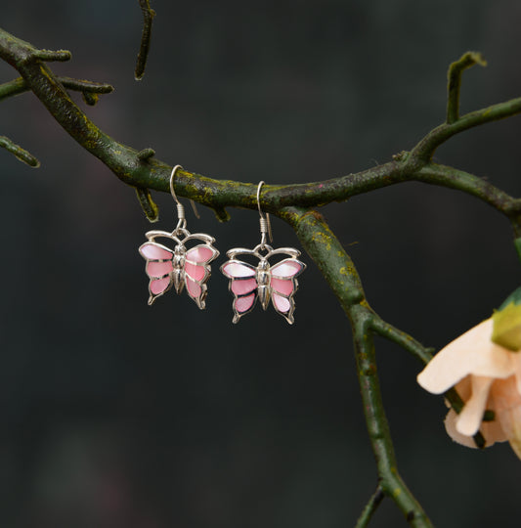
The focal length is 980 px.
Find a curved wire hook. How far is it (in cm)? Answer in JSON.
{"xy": [179, 204], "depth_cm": 22.6}
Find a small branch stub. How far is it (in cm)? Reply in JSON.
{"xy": [457, 82], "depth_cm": 18.1}
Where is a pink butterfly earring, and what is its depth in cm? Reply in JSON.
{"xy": [263, 275], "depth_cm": 21.4}
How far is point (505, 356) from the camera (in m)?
0.168
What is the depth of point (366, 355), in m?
0.187
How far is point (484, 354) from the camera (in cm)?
16.8
